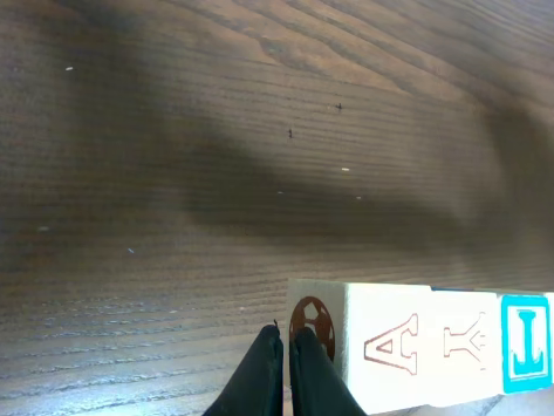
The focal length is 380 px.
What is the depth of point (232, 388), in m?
0.06
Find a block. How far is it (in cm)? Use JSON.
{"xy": [526, 339], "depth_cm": 12.5}
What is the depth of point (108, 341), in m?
0.15
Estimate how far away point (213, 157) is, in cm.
17.6
